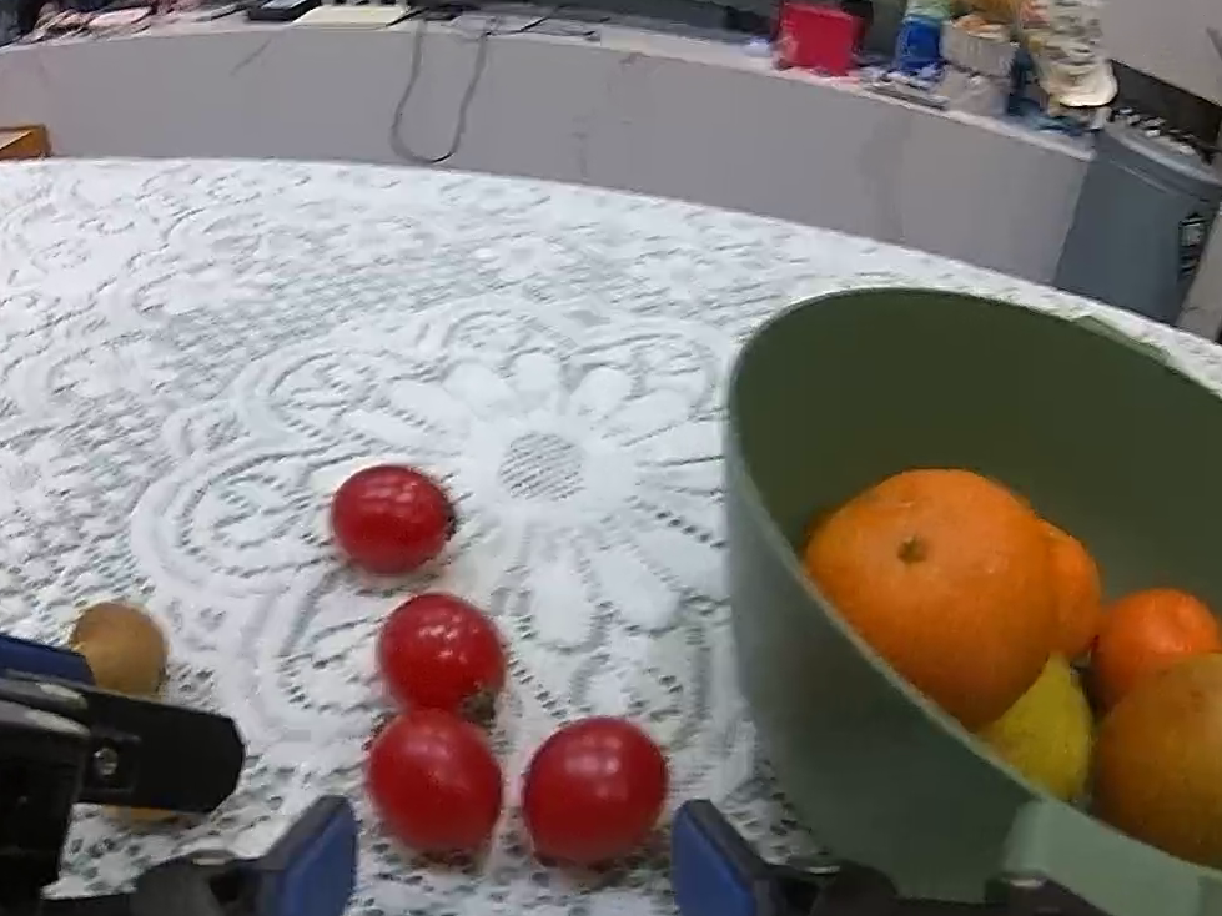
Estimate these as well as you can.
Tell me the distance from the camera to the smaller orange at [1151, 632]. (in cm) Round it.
21

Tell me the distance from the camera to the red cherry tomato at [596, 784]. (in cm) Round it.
19

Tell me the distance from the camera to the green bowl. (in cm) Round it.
24

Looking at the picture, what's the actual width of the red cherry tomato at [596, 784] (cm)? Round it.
3

